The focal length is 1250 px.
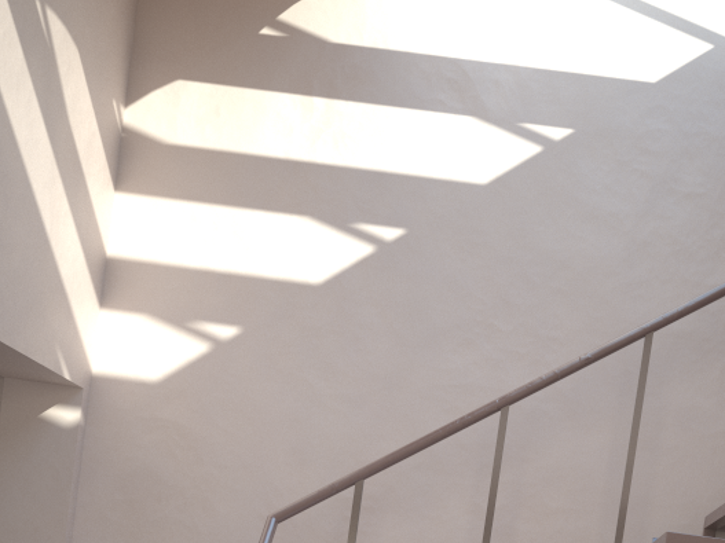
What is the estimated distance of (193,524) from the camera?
6.06 m

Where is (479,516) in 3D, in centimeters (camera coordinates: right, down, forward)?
(54, 110, 589)

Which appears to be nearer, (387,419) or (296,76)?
(387,419)

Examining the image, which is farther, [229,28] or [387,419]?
[229,28]

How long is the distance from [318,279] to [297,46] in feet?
3.57

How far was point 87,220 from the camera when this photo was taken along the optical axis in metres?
6.21

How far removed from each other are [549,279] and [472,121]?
2.69ft

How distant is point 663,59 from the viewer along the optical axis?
20.9 feet

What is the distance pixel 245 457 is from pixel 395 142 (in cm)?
164

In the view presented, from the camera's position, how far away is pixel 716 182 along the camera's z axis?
243 inches

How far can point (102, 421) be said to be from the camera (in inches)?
246

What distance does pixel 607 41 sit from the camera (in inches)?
253

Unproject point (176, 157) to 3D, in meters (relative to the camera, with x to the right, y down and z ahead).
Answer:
(-0.87, -0.50, 6.55)

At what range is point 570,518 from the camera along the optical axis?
5.83m

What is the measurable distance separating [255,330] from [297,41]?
1.36 meters

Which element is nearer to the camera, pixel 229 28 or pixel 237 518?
pixel 237 518

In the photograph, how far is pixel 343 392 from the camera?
6.14m

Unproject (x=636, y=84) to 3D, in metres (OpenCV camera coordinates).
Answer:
(1.28, -0.84, 6.36)

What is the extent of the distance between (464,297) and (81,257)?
1756 millimetres

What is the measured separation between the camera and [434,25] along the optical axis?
656 cm

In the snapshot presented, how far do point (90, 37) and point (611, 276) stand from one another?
8.26 feet
